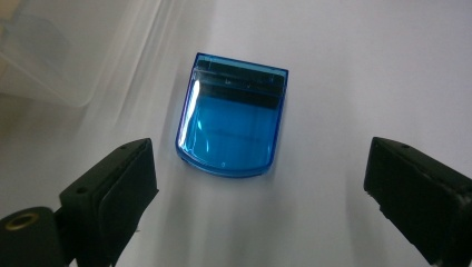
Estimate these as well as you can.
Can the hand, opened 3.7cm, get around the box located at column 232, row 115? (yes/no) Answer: no
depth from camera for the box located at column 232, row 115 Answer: 127mm
